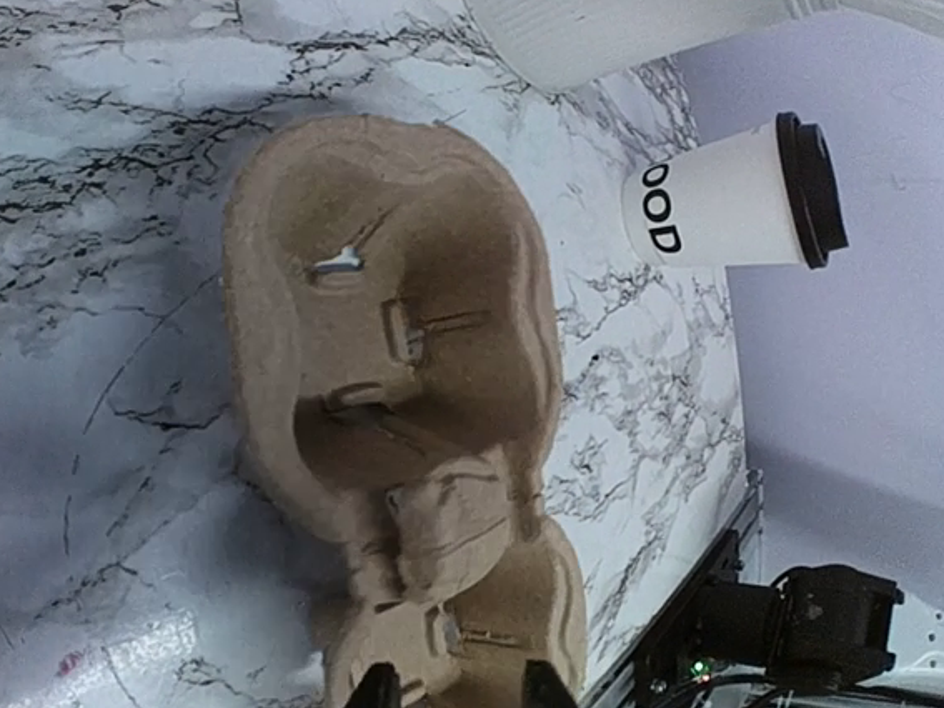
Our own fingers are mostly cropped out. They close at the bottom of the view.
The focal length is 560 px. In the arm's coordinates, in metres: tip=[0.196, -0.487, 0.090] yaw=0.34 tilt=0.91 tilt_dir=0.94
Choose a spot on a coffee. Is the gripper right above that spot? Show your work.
Coffee: pixel (728, 195)
Where the gripper would land: (342, 632)
Error right in the image ≈ 0.217 m
Error up in the image ≈ 0.159 m
Image right, in the arm's axes = (cos(yaw), sin(yaw)) = (cos(0.34), sin(0.34)) = (0.943, 0.333)
Image up, in the arm's axes = (-sin(yaw), cos(yaw)) = (-0.333, 0.943)
Move = error right · image right + error up · image up = 0.217 · (0.943, 0.333) + 0.159 · (-0.333, 0.943) = (0.152, 0.222) m
Goal = tip + move = (0.196, -0.487) + (0.152, 0.222) = (0.348, -0.265) m
Length of the move = √(0.152² + 0.222²) = 0.269 m
Lined up (within 0.02 m)? 0.269 ≥ 0.02, so no
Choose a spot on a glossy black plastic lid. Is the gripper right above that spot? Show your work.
Glossy black plastic lid: pixel (808, 184)
Where the gripper would land: (342, 632)
Error right in the image ≈ 0.217 m
Error up in the image ≈ 0.157 m
Image right, in the arm's axes = (cos(yaw), sin(yaw)) = (cos(0.34), sin(0.34)) = (0.943, 0.333)
Image up, in the arm's axes = (-sin(yaw), cos(yaw)) = (-0.333, 0.943)
Move = error right · image right + error up · image up = 0.217 · (0.943, 0.333) + 0.157 · (-0.333, 0.943) = (0.152, 0.220) m
Goal = tip + move = (0.196, -0.487) + (0.152, 0.220) = (0.348, -0.267) m
Length of the move = √(0.152² + 0.220²) = 0.267 m
Lined up (within 0.02 m)? 0.267 ≥ 0.02, so no
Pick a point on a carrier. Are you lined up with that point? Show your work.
Carrier: pixel (395, 365)
Where the gripper would land: (342, 632)
Error right in the image ≈ 0.048 m
Error up in the image ≈ 0.065 m
Image right, in the arm's axes = (cos(yaw), sin(yaw)) = (cos(0.34), sin(0.34)) = (0.943, 0.333)
Image up, in the arm's axes = (-sin(yaw), cos(yaw)) = (-0.333, 0.943)
Move = error right · image right + error up · image up = 0.048 · (0.943, 0.333) + 0.065 · (-0.333, 0.943) = (0.024, 0.077) m
Goal = tip + move = (0.196, -0.487) + (0.024, 0.077) = (0.220, -0.410) m
Length of the move = √(0.024² + 0.077²) = 0.081 m
Lined up (within 0.02 m)? 0.081 ≥ 0.02, so no
